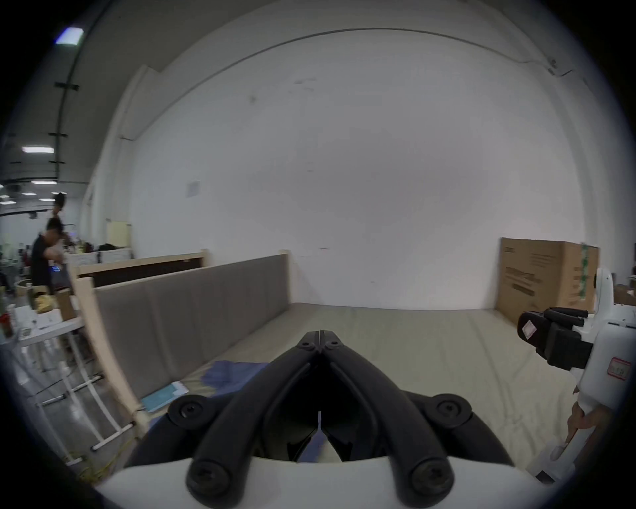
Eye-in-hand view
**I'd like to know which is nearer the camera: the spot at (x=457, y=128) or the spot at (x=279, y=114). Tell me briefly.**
the spot at (x=457, y=128)

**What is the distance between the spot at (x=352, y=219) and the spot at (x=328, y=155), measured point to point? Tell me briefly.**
488 millimeters

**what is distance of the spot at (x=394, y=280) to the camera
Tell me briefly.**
1146 millimeters or so.

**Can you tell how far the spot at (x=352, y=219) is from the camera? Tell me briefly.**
Around 1192 millimeters.

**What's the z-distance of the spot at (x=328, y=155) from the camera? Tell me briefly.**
Close to 1191 millimeters.

